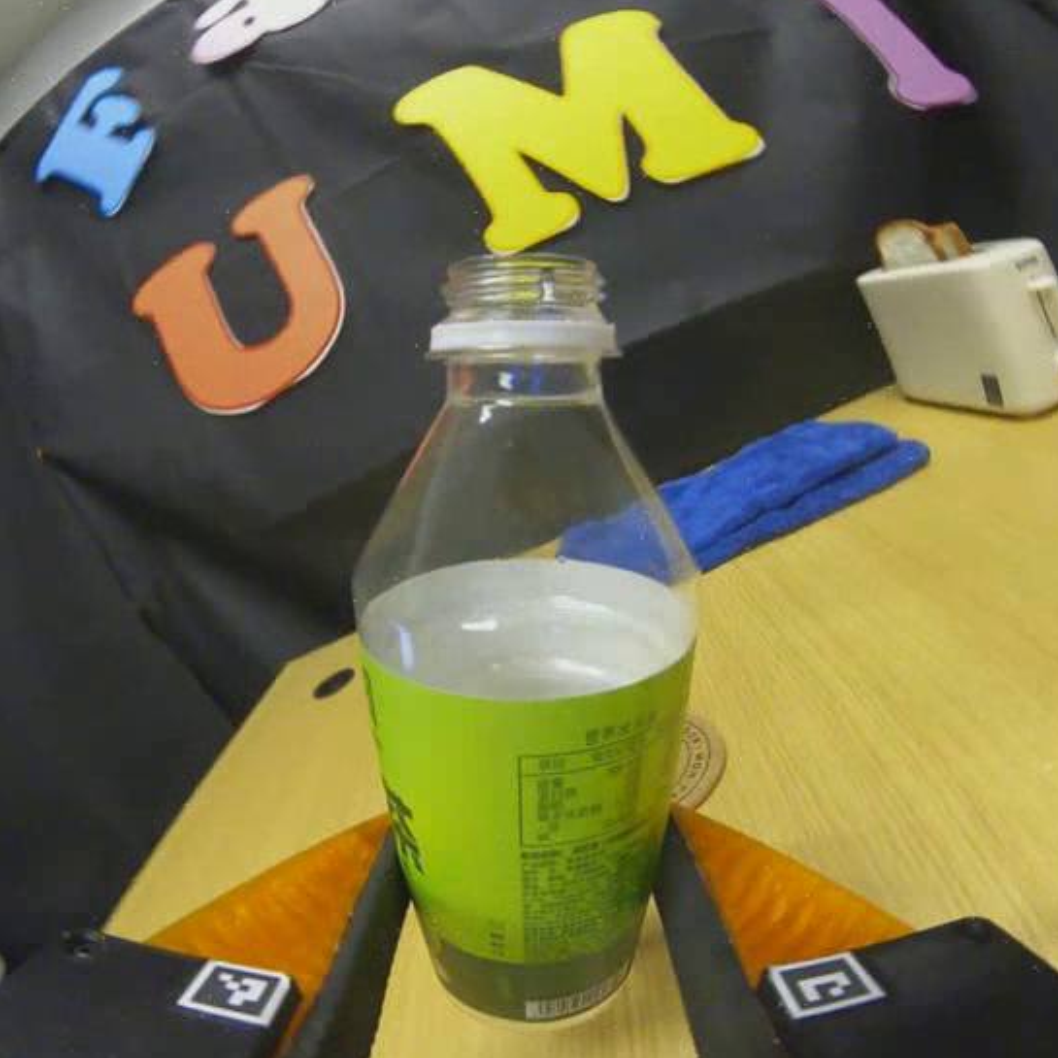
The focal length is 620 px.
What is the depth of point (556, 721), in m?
0.09
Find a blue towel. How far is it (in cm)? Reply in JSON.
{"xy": [812, 464], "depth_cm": 44.1}
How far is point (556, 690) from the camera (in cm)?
8.9
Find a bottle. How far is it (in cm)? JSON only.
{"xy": [529, 571], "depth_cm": 9.2}
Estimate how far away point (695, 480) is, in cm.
53.8
